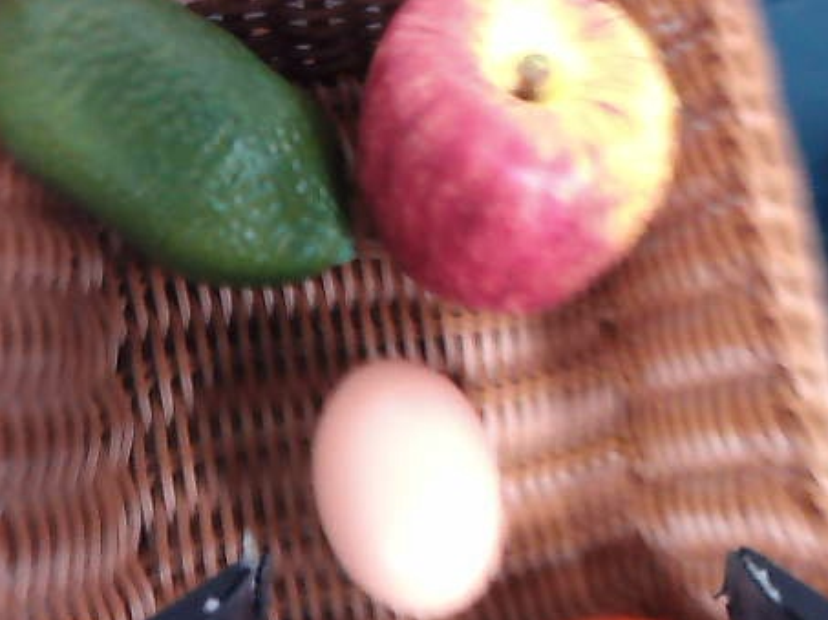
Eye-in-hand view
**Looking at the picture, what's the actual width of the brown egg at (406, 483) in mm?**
about 41 mm

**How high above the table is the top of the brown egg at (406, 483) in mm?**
about 51 mm

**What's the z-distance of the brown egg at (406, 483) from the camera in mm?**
about 180 mm

